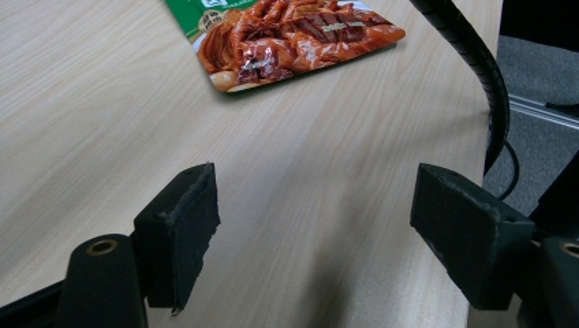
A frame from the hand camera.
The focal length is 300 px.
Would you say the spot at pixel [51, 197] or the spot at pixel [419, 66] is farther from the camera?
=> The spot at pixel [419, 66]
How far is the spot at pixel [303, 172] located from the spot at pixel [245, 257] (centimeters)?
=> 5.7 cm
If you measured from the camera, would the spot at pixel [303, 172] or the spot at pixel [245, 257] be closer?
=> The spot at pixel [245, 257]
Is the spot at pixel [56, 227] less than 35 cm out from the lens?
=> Yes
From where this photo was taken, how far away is the spot at pixel [392, 222] (centimeters)?
=> 15.5 cm
Say how far the spot at pixel [392, 222] is from the spot at pixel [154, 176]. Answer in centimeters.
=> 13.3 cm
Work out how far the spot at pixel [419, 66] is from the spot at pixel [51, 197]. Answer in centimeters.
=> 25.8 cm
